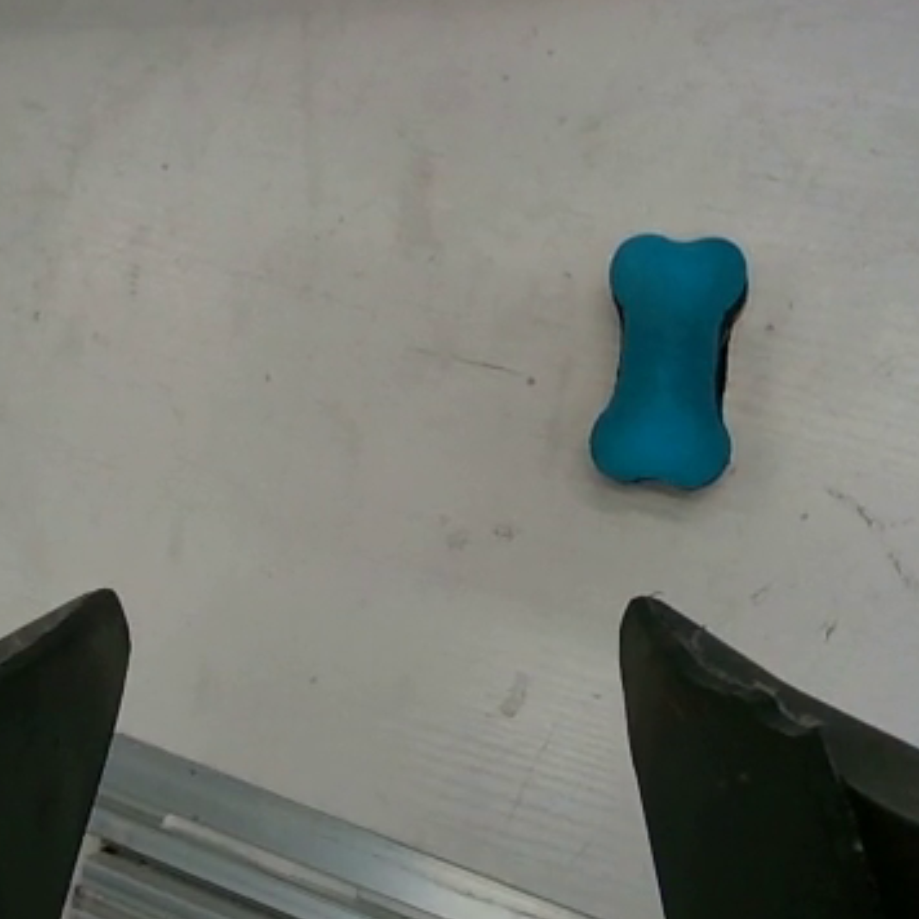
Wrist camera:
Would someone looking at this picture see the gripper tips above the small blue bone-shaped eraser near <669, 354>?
no
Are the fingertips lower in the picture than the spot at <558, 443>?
yes
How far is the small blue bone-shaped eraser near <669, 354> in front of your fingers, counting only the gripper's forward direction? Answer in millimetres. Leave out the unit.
132
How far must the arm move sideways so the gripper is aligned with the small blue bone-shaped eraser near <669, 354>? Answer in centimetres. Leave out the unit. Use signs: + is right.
+7.8
